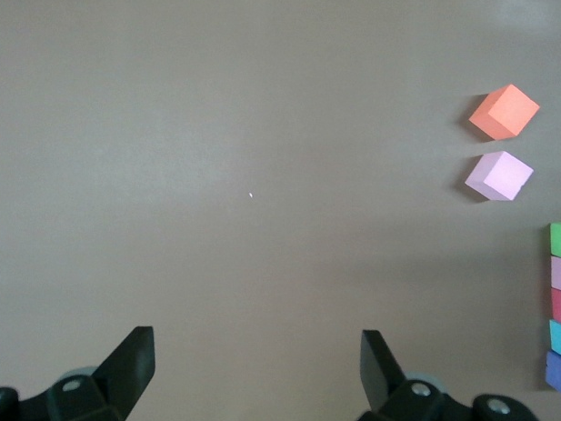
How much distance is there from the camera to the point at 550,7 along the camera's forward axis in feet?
2.059

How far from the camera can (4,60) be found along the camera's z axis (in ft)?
2.087

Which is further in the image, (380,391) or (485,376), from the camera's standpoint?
(485,376)

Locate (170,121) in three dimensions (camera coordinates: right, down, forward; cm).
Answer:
(-20.0, -16.2, 64.1)

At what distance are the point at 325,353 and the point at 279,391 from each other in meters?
0.117

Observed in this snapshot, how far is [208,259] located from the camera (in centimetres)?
65.5

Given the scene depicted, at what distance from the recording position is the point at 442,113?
0.639 meters

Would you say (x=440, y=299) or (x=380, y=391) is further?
(x=440, y=299)

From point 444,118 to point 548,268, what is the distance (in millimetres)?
345

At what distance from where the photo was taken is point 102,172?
64.7cm

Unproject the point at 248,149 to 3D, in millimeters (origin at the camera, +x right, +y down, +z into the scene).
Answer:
(-58, -111, 644)

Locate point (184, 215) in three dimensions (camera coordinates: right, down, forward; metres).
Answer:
(-0.178, 0.010, 0.651)

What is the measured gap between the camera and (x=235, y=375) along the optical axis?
2.191 ft

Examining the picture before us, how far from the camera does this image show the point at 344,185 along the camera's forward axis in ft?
2.122

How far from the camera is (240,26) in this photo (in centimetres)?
63.2

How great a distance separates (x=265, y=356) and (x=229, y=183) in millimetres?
336

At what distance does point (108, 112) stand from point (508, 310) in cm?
83.2

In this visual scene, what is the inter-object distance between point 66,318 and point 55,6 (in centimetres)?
57.2

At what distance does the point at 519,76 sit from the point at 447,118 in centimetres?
14.8

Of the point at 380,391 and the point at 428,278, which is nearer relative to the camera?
the point at 380,391

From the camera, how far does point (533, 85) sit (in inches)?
25.00
